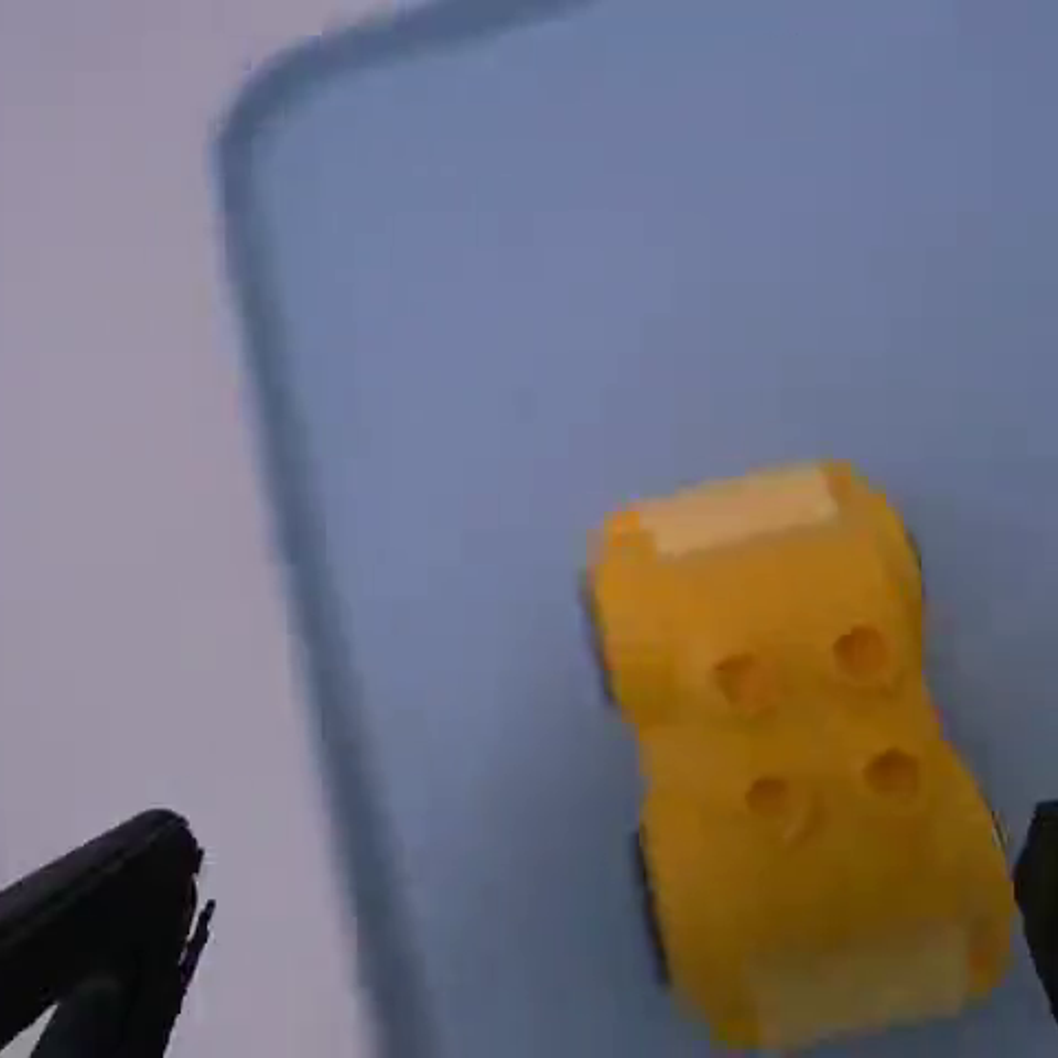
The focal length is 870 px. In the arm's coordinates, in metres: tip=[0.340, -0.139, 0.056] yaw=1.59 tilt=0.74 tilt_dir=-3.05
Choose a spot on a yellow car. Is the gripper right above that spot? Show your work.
Yellow car: at (803, 752)
Spot straight below the gripper: (646, 826)
Offset right in the image: about 0.025 m
Offset up in the image: about 0.012 m
Image right, in the arm's axes = (cos(yaw), sin(yaw)) = (cos(1.59), sin(1.59)) = (-0.019, 1.000)
Image up, in the arm's axes = (-sin(yaw), cos(yaw)) = (-1.000, -0.019)
Move = offset right * image right + offset up * image up = 0.025 * (-0.019, 1.000) + 0.012 * (-1.000, -0.019) = (-0.012, 0.025) m
Goal = tip + move = (0.340, -0.139) + (-0.012, 0.025) = (0.328, -0.114) m
Distance to move = sqrt((-0.012)^2 + 0.025^2) = 0.028 m
Lined up (within 0.02 m)? 0.028 >= 0.02, so no
